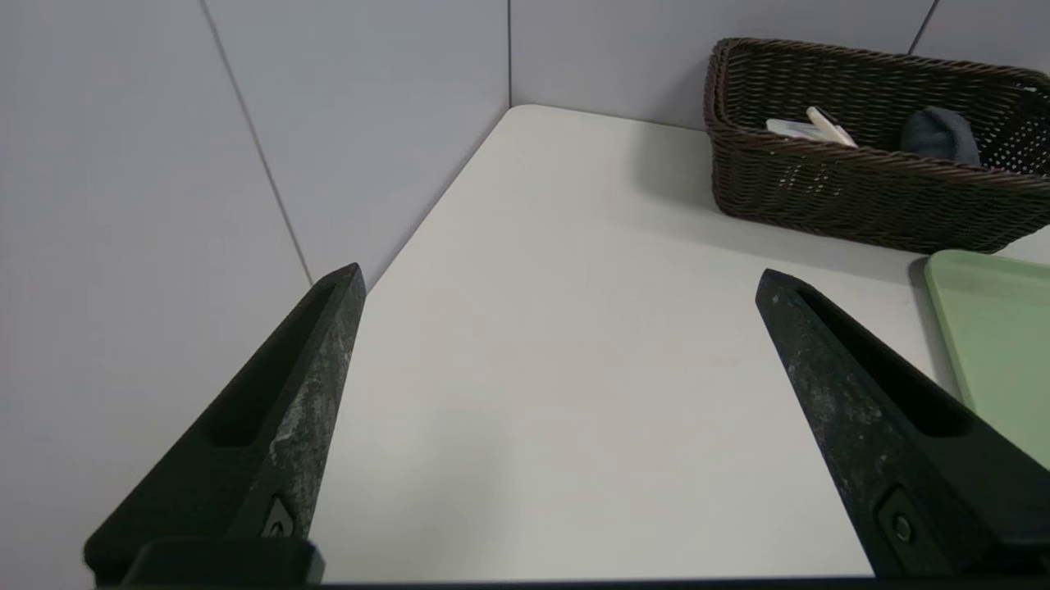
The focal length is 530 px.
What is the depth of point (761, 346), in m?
0.384
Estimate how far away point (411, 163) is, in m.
0.453
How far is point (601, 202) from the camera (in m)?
0.513
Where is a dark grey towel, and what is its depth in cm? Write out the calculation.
Position in the image: (935, 136)
Edge pixels: (904, 126), (974, 139)
Apparent span = sqrt((974 - 904)^2 + (139 - 126)^2) = 71 px
Real span: about 6.1 cm
Depth = focal length * real span / apparent span = 530 * 6.1 / 71 = 45.5 cm
